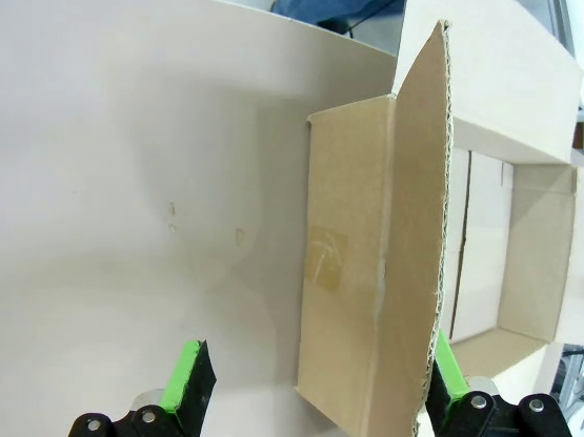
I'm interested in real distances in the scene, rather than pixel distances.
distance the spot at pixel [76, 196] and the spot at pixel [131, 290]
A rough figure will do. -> About 0.08 m.
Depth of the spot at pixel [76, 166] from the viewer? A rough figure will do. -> 0.23 m from the camera.
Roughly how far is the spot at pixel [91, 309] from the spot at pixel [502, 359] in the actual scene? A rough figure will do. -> Around 0.44 m, point to point.
